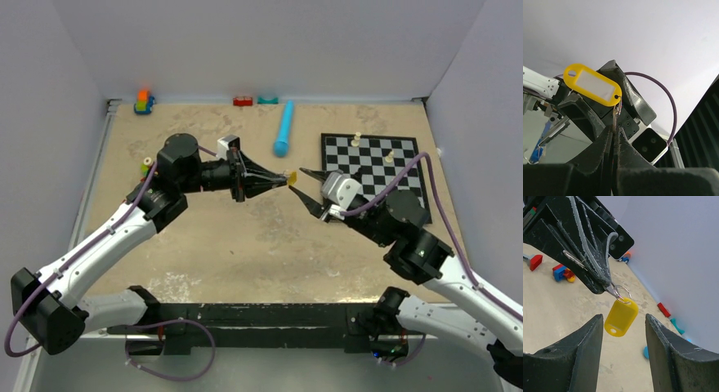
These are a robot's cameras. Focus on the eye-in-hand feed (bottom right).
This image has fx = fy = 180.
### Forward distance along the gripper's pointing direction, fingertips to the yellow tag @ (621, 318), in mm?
Something like 6mm.

